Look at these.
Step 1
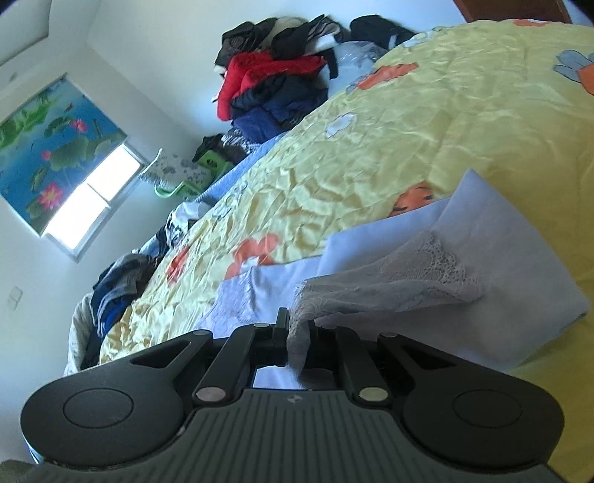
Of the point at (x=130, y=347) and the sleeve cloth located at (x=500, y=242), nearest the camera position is the sleeve cloth located at (x=500, y=242).
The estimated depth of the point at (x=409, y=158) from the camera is 0.234 m.
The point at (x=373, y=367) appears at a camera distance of 0.068 m.
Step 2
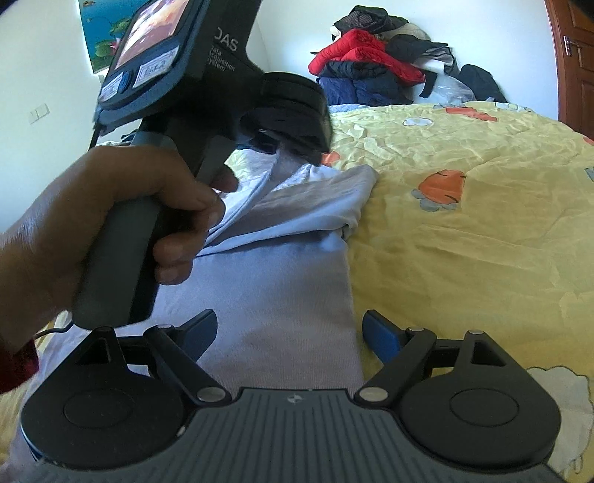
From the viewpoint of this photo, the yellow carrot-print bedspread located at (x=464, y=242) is 0.181 m away.
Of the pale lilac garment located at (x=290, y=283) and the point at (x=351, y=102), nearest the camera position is the pale lilac garment located at (x=290, y=283).
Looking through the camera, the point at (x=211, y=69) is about 0.101 m away.
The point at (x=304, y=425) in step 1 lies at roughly 0.047 m from the camera.
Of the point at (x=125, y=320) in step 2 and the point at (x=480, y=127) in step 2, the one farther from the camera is the point at (x=480, y=127) in step 2.
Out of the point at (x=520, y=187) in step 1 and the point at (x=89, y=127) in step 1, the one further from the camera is the point at (x=89, y=127) in step 1.
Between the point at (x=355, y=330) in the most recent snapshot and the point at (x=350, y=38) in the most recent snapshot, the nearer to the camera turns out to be the point at (x=355, y=330) in the most recent snapshot.
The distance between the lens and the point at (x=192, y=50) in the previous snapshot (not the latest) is 1.777 m.
